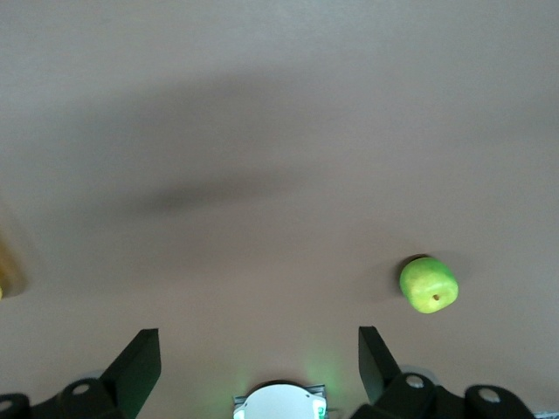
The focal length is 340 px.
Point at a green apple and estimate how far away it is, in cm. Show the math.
Pixel: (428, 283)
Edge pixels: (412, 260), (444, 307)
Span in the image = sqrt((444 - 412)^2 + (307 - 260)^2) = 57 px
Real span: about 8.2 cm
Depth = focal length * real span / span in the image = 340 * 8.2 / 57 = 48.9 cm
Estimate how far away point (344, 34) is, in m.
0.393
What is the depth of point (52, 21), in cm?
37.6
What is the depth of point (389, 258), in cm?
54.1
